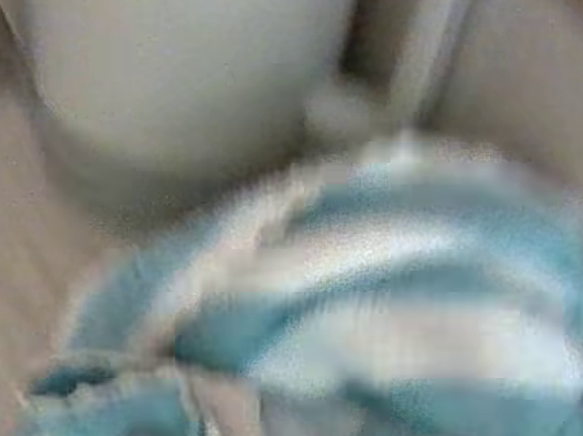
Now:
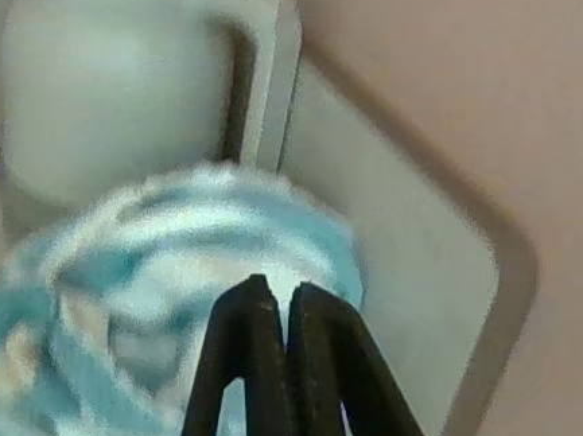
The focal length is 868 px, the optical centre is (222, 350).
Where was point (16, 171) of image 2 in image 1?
[59, 108]
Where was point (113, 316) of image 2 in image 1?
[263, 393]
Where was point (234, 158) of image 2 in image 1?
[379, 81]
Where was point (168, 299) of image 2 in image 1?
[344, 368]
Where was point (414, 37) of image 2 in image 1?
out of view
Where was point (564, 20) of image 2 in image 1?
out of view
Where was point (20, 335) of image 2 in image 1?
out of view
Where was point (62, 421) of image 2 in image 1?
out of view
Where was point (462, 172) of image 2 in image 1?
out of view
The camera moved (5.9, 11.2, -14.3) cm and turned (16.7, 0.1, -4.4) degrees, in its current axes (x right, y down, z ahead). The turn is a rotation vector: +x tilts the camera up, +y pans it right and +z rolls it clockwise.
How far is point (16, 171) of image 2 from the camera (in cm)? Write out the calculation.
In image 1: (59, 108)
Lens distortion: small
Corrected for the turn = (59, 108) rotated by (-16.7, -0.1, 4.4) degrees = (73, 355)
Shift in y = 355 - 171 = 184 px
Pixels from centre = 355 - 350 = 5 px
Depth = (focal length × move down - pixels from centre × move ahead) / shift = (868 × 11.2 - 5 × (-14.3)) / 184 = (9721.6 - (-71.5)) / 184 = 9793.1 / 184 = 53.2 cm
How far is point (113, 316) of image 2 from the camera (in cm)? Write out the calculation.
In image 1: (263, 393)
Lens distortion: small
Corrected for the turn = (263, 393) rotated by (-16.7, -0.1, 4.4) degrees = (250, 661)
Shift in y = 661 - 316 = 345 px
Pixels from centre = 661 - 350 = 311 px
Depth = (focal length × move down - pixels from centre × move ahead) / shift = (868 × 11.2 - 311 × (-14.3)) / 345 = (9721.6 - (-4447.3)) / 345 = 14168.9 / 345 = 41.1 cm
